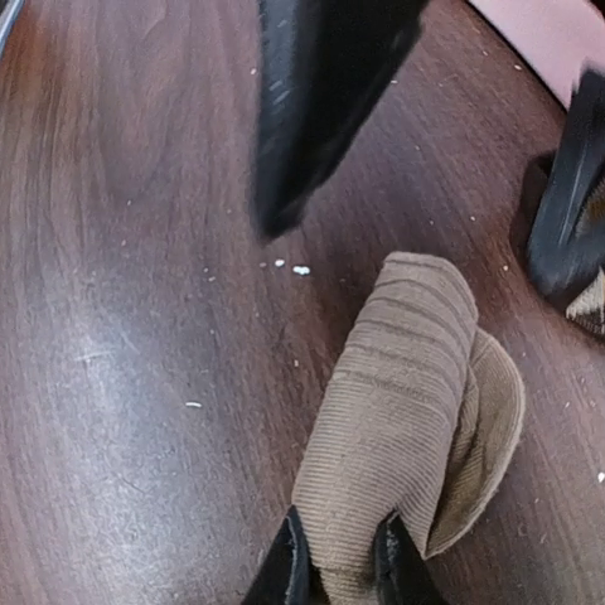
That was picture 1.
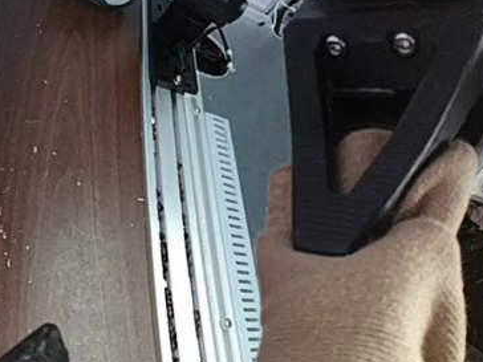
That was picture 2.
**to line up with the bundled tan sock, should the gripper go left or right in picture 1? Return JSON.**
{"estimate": "right"}

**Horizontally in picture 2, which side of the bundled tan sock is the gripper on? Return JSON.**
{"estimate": "left"}

